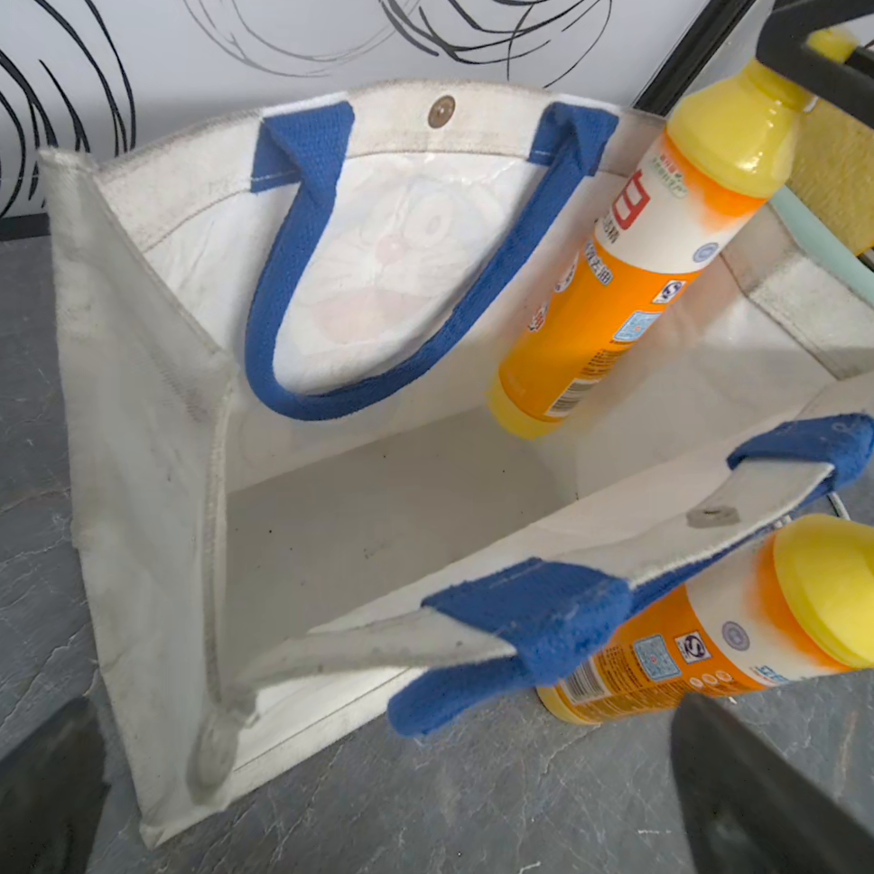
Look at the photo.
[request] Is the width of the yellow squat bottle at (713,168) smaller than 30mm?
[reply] no
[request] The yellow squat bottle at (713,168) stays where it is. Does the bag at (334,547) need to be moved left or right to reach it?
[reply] right
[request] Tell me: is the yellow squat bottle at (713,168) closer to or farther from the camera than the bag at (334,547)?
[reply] closer
